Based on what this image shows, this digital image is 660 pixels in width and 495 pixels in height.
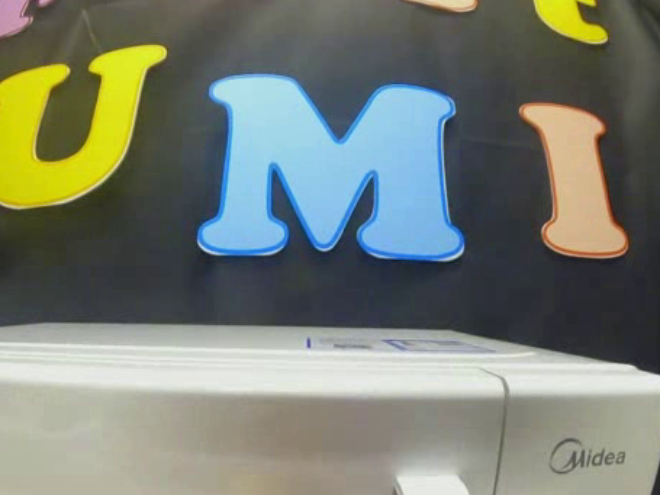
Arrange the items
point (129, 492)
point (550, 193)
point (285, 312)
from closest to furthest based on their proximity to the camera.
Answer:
point (129, 492) → point (285, 312) → point (550, 193)

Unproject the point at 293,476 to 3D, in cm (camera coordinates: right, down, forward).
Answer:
(-1.0, 7.0, 11.3)

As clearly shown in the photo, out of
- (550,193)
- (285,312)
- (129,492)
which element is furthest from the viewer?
(550,193)

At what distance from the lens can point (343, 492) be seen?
4.45 inches

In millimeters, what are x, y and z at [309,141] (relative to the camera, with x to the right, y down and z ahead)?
(-25, -163, 617)

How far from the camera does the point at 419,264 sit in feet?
1.906

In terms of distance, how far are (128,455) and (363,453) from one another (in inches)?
2.62

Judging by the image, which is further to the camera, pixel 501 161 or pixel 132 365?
pixel 501 161

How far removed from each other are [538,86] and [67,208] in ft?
2.407

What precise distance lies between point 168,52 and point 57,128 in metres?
0.210

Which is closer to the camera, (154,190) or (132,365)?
(132,365)

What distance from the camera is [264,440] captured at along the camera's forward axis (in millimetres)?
115

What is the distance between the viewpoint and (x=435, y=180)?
61.5 cm

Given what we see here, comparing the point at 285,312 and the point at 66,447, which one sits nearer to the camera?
the point at 66,447

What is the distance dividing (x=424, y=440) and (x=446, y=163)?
1.837 feet

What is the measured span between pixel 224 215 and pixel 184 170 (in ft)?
0.305

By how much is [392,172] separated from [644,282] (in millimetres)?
414

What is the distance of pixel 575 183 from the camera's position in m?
0.641

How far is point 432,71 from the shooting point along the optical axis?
67.8 cm

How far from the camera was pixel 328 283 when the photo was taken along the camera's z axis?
22.24 inches

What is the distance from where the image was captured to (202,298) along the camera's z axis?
549mm

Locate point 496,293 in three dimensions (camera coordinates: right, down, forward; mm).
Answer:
(212, 59, 578)

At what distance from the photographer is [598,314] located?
58.1cm
